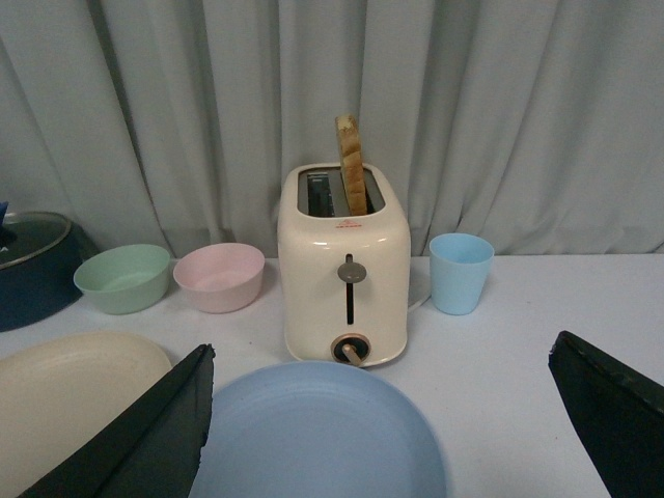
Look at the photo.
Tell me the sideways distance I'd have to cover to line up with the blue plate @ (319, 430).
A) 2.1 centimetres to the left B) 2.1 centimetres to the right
A
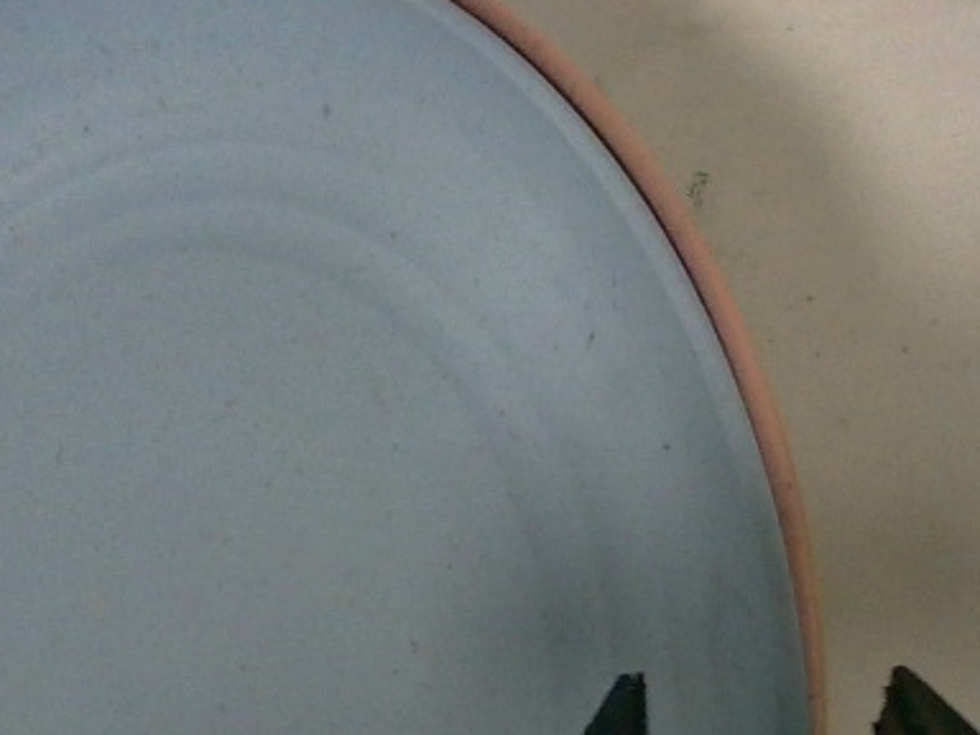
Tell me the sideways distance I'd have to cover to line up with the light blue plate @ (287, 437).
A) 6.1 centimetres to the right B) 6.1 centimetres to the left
B
